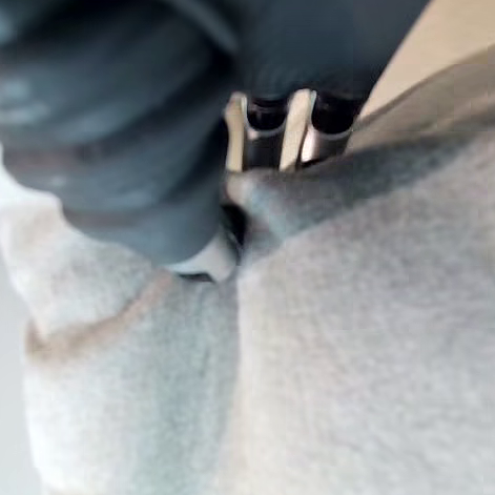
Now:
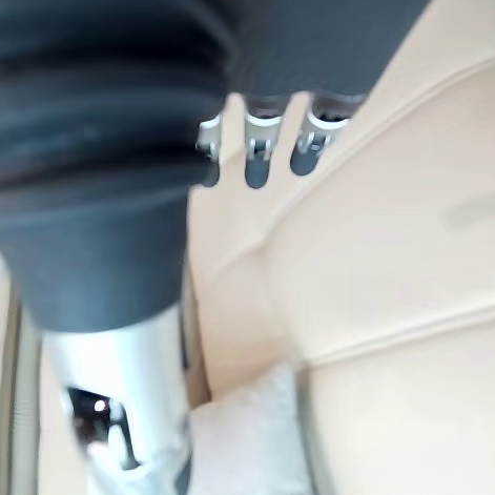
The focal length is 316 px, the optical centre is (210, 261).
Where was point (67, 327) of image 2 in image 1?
moved
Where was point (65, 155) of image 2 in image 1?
on the gripper
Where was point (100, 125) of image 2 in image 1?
on the gripper
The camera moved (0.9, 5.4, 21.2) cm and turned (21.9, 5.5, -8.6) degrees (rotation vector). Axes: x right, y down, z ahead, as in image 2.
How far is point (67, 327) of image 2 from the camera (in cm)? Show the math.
Same point in image 1: it moved, so can't triangulate
Depth by eye ≈ 7.3 cm
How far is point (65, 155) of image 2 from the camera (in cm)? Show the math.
Same point in image 1: it moves with the camera, so can't triangulate
Depth by eye ≈ 5.5 cm
